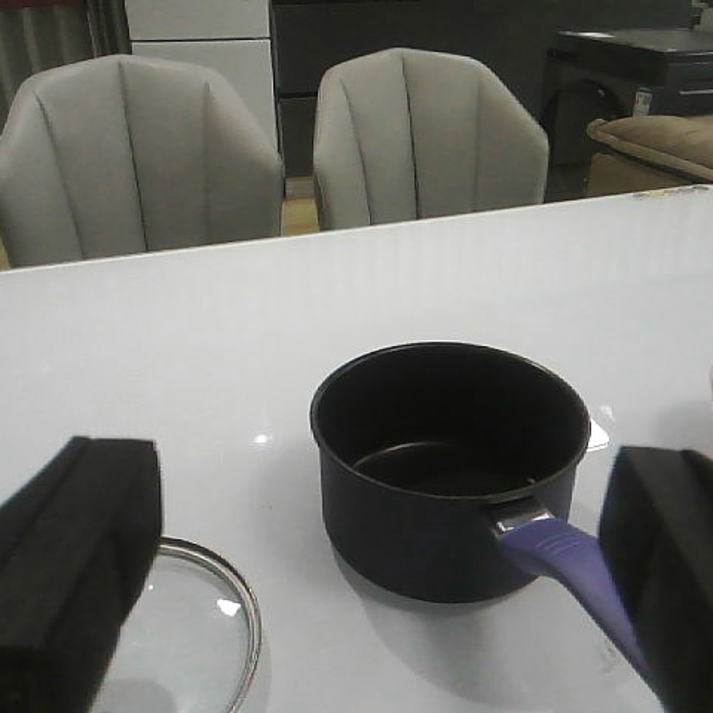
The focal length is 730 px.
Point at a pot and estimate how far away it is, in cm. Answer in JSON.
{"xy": [453, 444], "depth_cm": 54.2}
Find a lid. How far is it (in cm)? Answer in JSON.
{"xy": [186, 657], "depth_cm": 39.5}
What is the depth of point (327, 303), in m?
0.784
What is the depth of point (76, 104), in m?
1.275
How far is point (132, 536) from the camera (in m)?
0.093
